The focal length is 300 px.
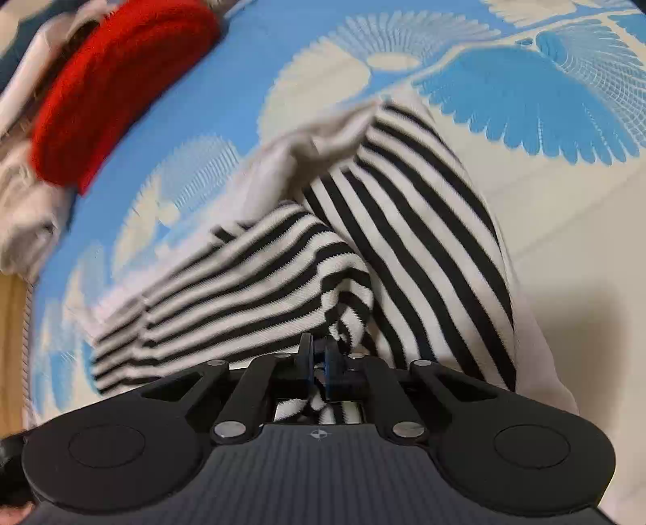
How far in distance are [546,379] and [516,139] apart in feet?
0.502

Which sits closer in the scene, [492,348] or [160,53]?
[492,348]

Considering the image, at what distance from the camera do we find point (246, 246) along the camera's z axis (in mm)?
204

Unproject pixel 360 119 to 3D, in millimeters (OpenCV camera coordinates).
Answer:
(32, -115, 210)

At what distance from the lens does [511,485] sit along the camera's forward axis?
0.035 m

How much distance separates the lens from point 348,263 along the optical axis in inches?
6.48

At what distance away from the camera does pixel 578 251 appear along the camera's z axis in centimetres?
12.6

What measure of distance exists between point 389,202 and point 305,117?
0.460 ft

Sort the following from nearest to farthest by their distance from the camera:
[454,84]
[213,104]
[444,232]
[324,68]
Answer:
[444,232], [454,84], [324,68], [213,104]

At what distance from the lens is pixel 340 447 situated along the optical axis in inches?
2.04

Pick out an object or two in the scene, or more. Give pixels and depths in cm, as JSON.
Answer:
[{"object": "blue-and-cream patterned bed cover", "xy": [525, 93], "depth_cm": 16.1}]

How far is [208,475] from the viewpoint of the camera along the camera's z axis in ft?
0.137

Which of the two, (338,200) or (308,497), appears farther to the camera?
(338,200)

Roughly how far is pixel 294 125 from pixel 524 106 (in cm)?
20.5

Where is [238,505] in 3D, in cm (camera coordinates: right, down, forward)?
(-1.3, 3.7, 3.6)

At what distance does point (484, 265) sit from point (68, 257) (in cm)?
84.7

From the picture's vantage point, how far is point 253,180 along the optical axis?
0.661 feet

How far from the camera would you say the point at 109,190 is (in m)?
0.506
